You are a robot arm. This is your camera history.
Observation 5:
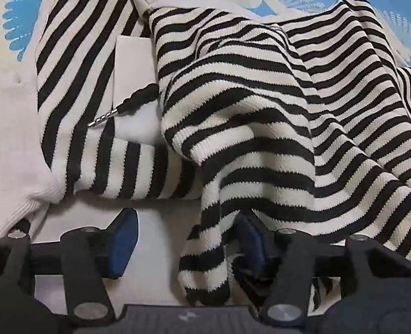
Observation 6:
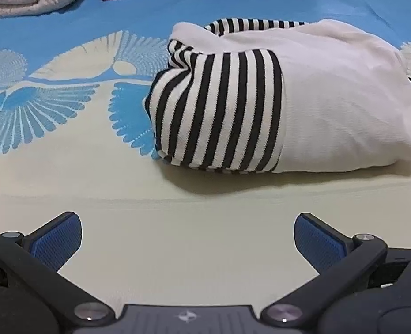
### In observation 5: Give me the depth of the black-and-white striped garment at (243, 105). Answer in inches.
approximately 5.7 inches

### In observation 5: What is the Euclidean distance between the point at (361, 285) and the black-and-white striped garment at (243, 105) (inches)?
approximately 3.8 inches

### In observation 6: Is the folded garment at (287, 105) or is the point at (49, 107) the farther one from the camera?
the point at (49, 107)

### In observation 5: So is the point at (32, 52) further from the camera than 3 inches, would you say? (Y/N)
Y

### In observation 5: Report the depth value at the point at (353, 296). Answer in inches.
approximately 2.5 inches

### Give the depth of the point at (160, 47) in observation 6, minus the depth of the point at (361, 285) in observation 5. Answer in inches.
17.7 inches

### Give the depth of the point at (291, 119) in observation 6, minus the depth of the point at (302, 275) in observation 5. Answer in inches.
7.7 inches

